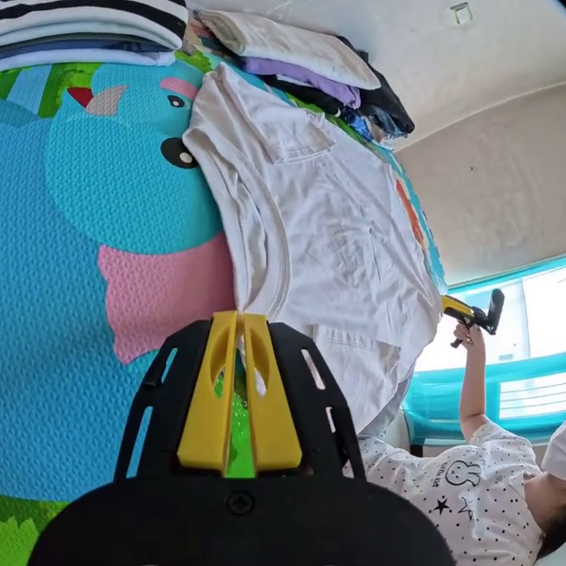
Of the surface at (187, 302) and the surface at (310, 248), the more remote from the camera is the surface at (310, 248).
From where the picture was taken, the surface at (389, 179) is about 78.5 centimeters away.
The surface at (399, 324) is at a depth of 51.3 centimeters.
distance from the surface at (440, 233) to the surface at (360, 111) is roughly 141.4 centimeters
Taking depth into account, the surface at (389, 179) and the surface at (399, 324) are 53.8 centimeters apart.
The actual distance between the surface at (339, 201) and the surface at (187, 302) is close to 37.5 centimeters.
Seen from the camera, the surface at (339, 201) lies at a depth of 47.3 centimeters.
